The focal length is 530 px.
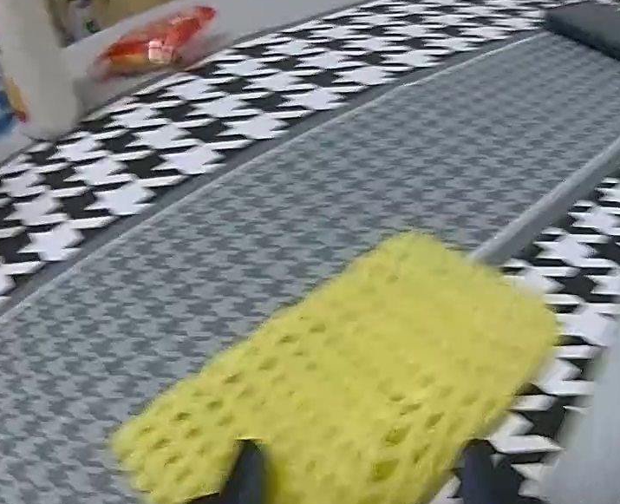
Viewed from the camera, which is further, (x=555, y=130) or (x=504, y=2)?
(x=504, y=2)

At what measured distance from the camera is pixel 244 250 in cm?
19.0

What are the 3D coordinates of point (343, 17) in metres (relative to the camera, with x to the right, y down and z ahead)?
(0.021, -0.168, 0.357)

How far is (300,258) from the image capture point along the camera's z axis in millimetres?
183

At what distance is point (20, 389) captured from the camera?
0.515 feet

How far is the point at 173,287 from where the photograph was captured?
0.594ft

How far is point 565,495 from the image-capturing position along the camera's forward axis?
111 millimetres

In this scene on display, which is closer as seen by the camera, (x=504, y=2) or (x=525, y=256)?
(x=525, y=256)

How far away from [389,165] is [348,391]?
111mm

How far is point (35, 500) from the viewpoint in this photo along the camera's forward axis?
0.419ft

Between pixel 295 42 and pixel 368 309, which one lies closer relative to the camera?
pixel 368 309

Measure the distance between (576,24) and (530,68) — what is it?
0.071 m

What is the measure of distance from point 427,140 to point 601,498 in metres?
0.164

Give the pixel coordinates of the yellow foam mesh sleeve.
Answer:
(349, 405)

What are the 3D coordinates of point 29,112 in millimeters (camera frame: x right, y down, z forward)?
(-157, -81, 262)

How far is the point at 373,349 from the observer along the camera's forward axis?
0.477ft

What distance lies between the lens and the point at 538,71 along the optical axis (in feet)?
0.904

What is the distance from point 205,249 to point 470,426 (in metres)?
0.113
